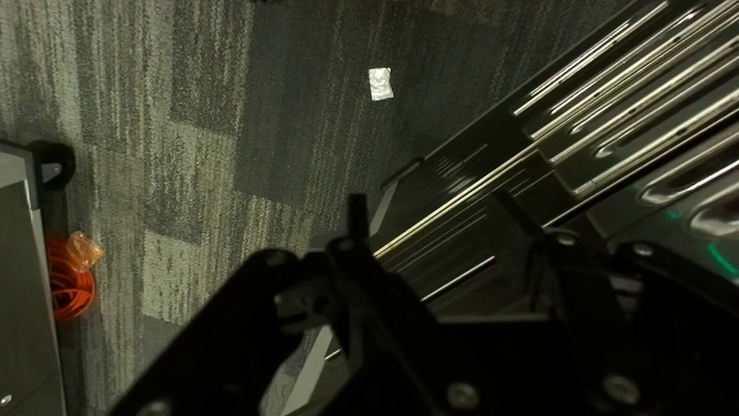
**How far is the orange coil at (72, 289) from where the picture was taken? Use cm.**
Its depth is about 126.1 centimetres.

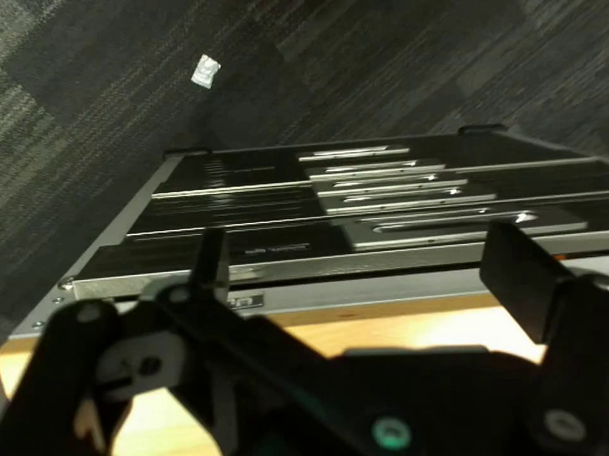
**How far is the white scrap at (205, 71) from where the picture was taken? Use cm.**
Its depth is about 107.5 centimetres.

